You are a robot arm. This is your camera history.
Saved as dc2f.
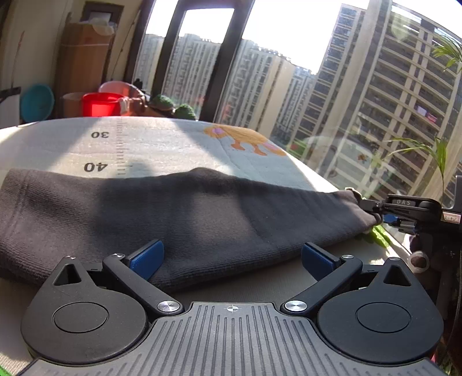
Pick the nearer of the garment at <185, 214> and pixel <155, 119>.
the garment at <185, 214>
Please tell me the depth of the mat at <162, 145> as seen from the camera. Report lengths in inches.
around 12.7 inches
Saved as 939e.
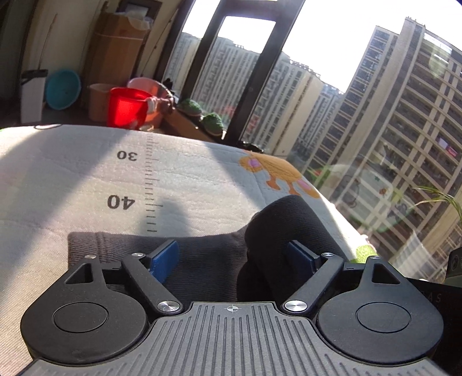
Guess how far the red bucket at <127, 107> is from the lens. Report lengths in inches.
around 46.0 inches
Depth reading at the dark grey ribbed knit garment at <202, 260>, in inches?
around 6.8 inches
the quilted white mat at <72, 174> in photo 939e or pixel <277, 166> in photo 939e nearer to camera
the quilted white mat at <72, 174> in photo 939e
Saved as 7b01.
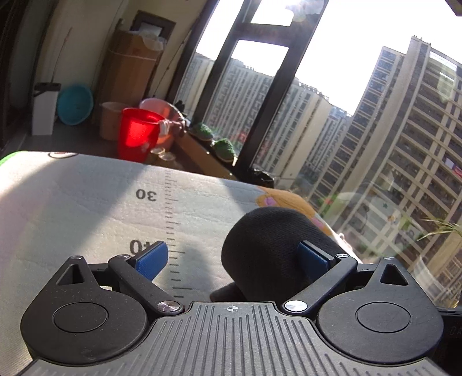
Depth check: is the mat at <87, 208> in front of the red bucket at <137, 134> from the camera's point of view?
yep
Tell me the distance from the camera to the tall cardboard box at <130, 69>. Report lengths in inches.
around 57.1 inches
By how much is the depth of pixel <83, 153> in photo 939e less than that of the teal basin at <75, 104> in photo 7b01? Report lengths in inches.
45.0 inches
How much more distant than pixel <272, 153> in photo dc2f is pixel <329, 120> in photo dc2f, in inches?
around 22.2 inches
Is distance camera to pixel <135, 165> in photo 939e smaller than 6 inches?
nope
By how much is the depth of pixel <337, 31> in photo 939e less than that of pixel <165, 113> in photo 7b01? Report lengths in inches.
36.0 inches
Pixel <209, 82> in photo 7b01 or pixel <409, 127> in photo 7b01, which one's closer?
pixel <409, 127> in photo 7b01
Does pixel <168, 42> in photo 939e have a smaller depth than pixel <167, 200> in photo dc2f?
nope
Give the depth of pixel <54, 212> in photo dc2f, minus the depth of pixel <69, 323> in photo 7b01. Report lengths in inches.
3.5 inches
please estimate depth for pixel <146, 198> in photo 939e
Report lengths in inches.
around 9.0 inches
